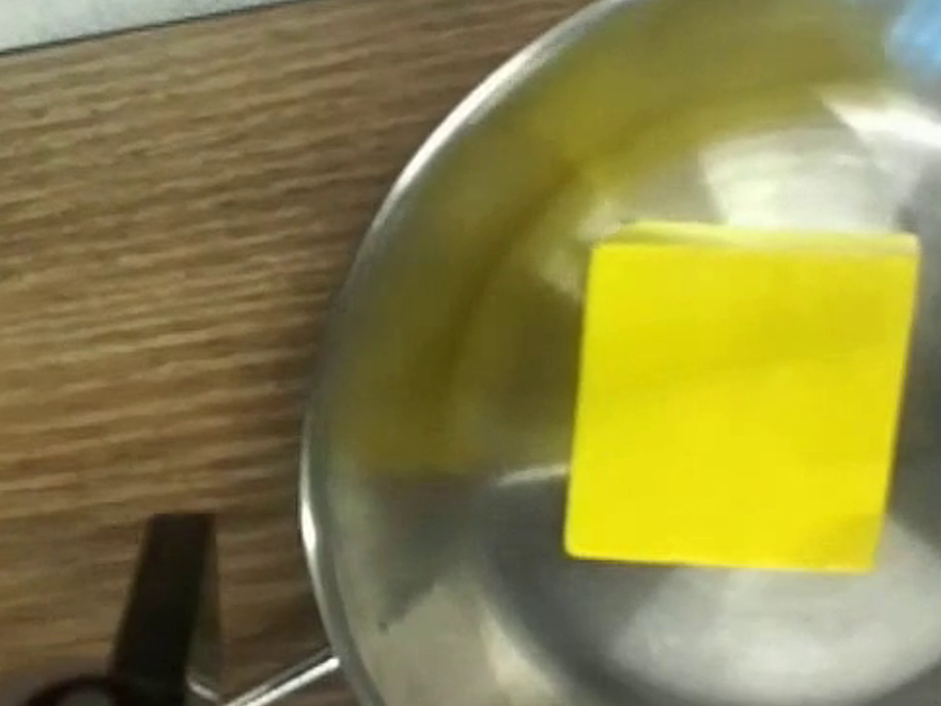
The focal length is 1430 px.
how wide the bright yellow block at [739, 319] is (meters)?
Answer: About 0.039 m.
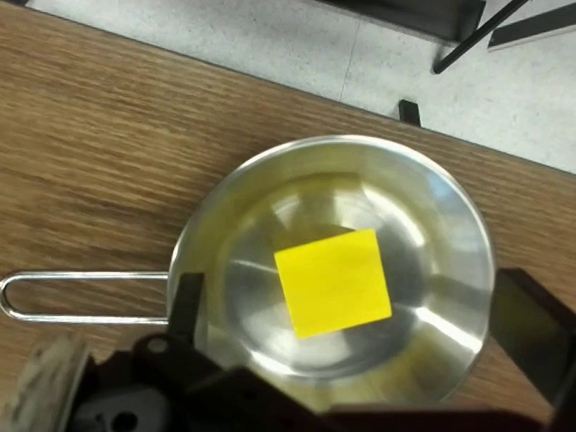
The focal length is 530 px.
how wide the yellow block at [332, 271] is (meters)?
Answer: About 0.040 m.
